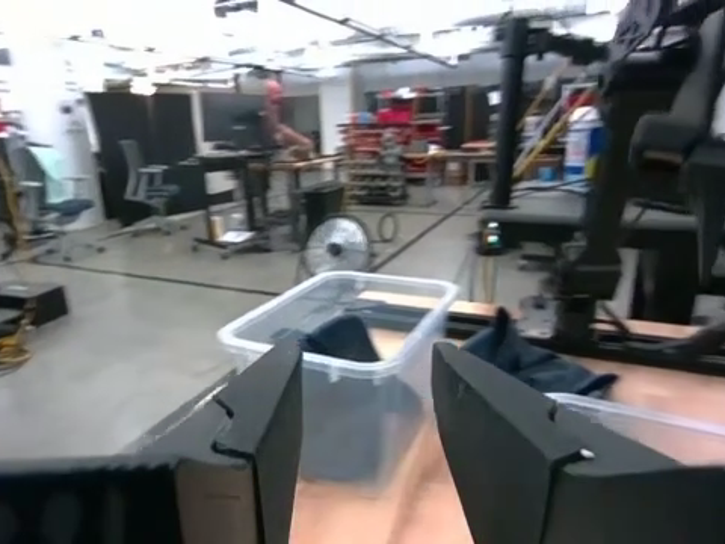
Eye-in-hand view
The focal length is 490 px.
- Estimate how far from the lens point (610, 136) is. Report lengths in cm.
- 60.9 centimetres
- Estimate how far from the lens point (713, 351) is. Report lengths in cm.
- 76.9 centimetres
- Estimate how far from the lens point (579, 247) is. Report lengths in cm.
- 70.0 centimetres
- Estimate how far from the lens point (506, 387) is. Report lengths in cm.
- 8.3 centimetres
